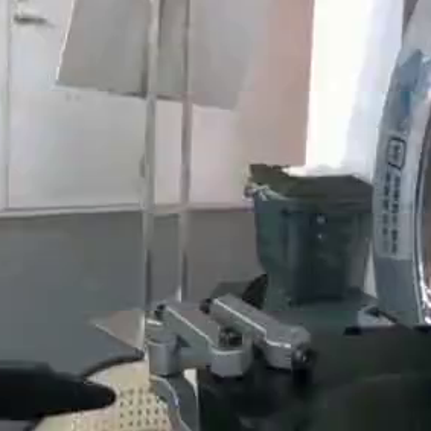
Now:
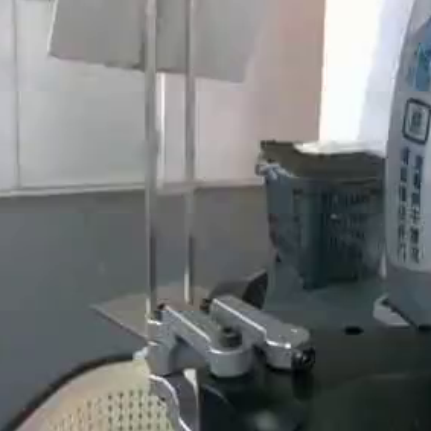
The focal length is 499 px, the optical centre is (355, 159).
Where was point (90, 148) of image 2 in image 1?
[79, 170]
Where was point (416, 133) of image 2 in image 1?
[395, 160]
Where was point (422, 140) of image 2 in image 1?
[399, 166]
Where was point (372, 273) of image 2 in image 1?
[355, 290]
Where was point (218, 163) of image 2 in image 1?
[205, 187]
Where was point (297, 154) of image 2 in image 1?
[286, 177]
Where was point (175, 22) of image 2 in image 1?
[175, 53]
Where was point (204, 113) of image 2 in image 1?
[193, 137]
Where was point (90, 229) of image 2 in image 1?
[81, 249]
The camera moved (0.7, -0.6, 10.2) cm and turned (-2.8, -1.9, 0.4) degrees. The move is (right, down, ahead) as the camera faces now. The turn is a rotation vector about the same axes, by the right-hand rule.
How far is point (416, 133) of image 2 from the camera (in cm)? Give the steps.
Same point in image 1: (395, 160)
Lens distortion: small
Corrected for the turn = (395, 160) rotated by (2.8, 1.9, -0.4) degrees = (412, 135)
Parallax in x = 412 - 416 = -4 px, too small to triangulate
Depth by eye ≈ 25.0 cm
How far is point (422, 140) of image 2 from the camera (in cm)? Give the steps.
Same point in image 1: (399, 166)
Lens distortion: small
Corrected for the turn = (399, 166) rotated by (2.8, 1.9, -0.4) degrees = (416, 141)
Parallax in x = 416 - 422 = -6 px, too small to triangulate
Depth by eye ≈ 24.6 cm
